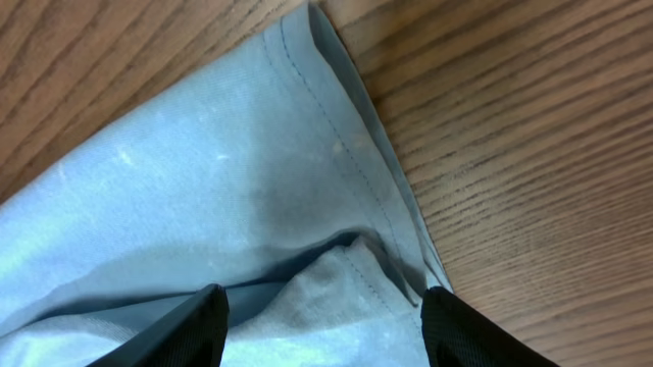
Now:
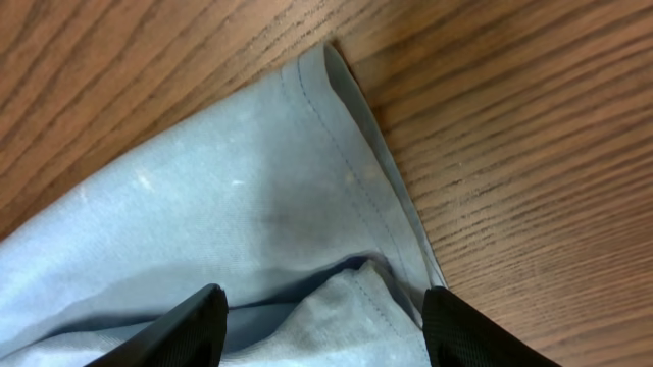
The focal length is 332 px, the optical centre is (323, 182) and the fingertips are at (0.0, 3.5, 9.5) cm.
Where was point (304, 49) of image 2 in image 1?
[288, 10]
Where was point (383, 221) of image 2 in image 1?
[374, 195]
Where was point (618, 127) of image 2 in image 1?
[620, 93]
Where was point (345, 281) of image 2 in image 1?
[336, 257]
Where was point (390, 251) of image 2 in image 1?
[382, 226]
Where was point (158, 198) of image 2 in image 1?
[141, 174]
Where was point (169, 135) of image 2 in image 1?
[149, 106]
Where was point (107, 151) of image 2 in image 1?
[86, 127]
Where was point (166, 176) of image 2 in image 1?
[148, 151]
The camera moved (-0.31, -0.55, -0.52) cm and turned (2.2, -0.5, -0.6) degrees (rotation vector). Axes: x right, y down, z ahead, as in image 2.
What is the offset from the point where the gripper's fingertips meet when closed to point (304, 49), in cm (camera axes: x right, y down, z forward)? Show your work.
Same point in image 1: (288, 10)
Lens distortion: small
With the camera's turn undone = (288, 10) rotated by (-2.2, 0.5, 0.6) degrees = (293, 26)
Parallax in y = 26 - 49 = -23 px
Pixels from centre = 26 - 182 = -156 px
Depth = (focal length × move down - pixels from centre × move ahead) / parallax = (332 × (-0.55) - (-156) × (-0.52)) / (-23) = (-182.6 - 81.12) / (-23) = -263.72 / (-23) = 11.5 cm
Right of the camera = (x - centre x) × depth / focal length = (304 - 323) × 11.5 / 332 = -0.7 cm
Down from the camera = (y - centre y) × depth / focal length = (49 - 182) × 11.5 / 332 = -4.6 cm
Offset = (right, down, depth) - fingertips = (-0.7, -4.6, 11.5) - (0.0, 3.5, 9.5) = (-0.7, -8.1, 2.0) cm
Would the fingertips close on that exact spot? no
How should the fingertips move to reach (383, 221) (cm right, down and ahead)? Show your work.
Same point in image 1: (374, 195)
Lens distortion: small
With the camera's turn undone = (374, 195) rotated by (-2.2, 0.5, 0.6) degrees = (377, 208)
Parallax in y = 208 - 221 = -13 px
Pixels from centre = 208 - 182 = 26 px
Depth = (focal length × move down - pixels from centre × move ahead) / parallax = (332 × (-0.55) - 26 × (-0.52)) / (-13) = (-182.6 - (-13.52)) / (-13) = -169.08 / (-13) = 13.0 cm
Right of the camera = (x - centre x) × depth / focal length = (383 - 323) × 13.0 / 332 = 2.3 cm
Down from the camera = (y - centre y) × depth / focal length = (221 - 182) × 13.0 / 332 = 1.5 cm
Offset = (right, down, depth) - fingertips = (2.3, 1.5, 13.0) - (0.0, 3.5, 9.5) = (2.3, -2.0, 3.5) cm
Would the fingertips close on that exact spot? no
